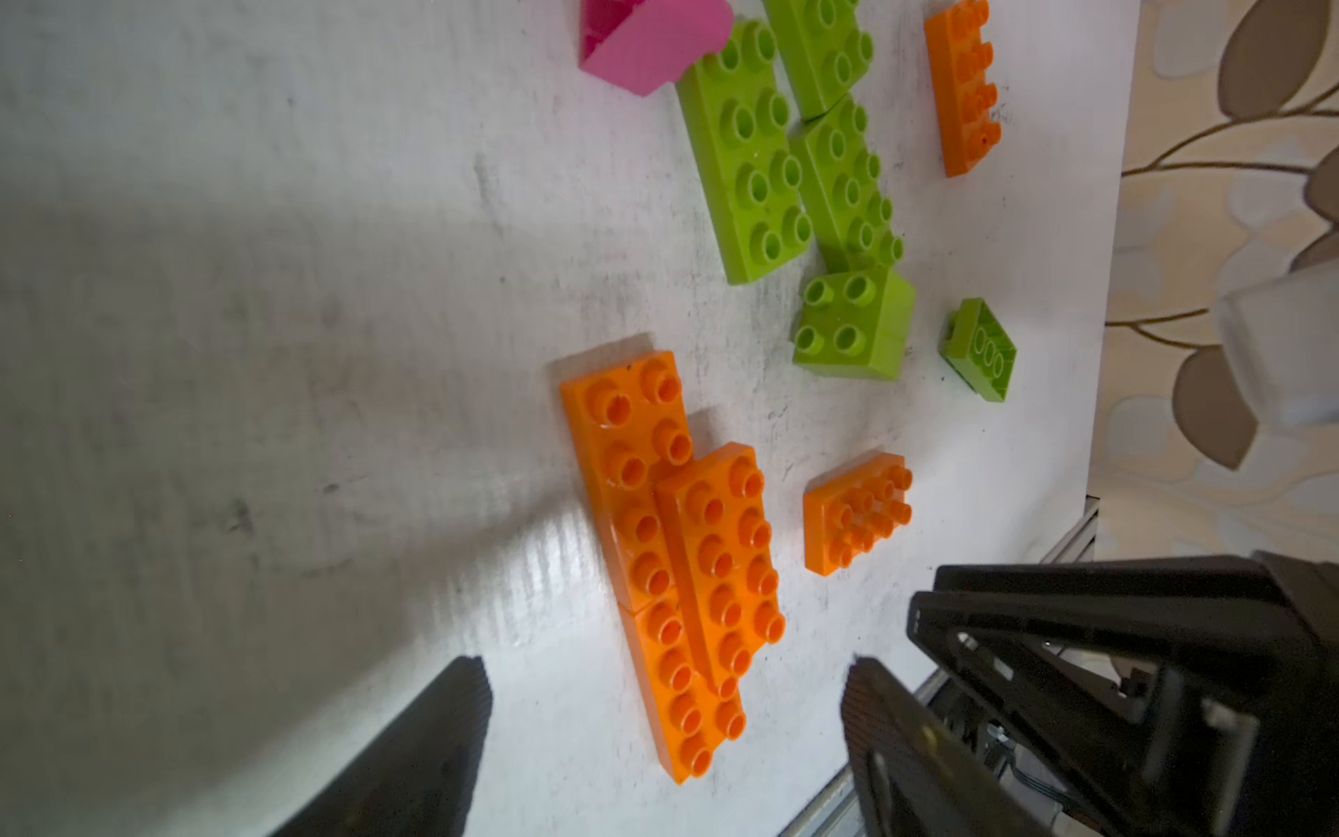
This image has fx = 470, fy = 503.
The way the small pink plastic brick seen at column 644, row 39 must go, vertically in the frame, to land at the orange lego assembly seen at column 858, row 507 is down.
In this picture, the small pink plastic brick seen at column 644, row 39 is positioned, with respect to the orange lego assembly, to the left.
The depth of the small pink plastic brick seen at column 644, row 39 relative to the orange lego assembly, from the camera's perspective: closer.
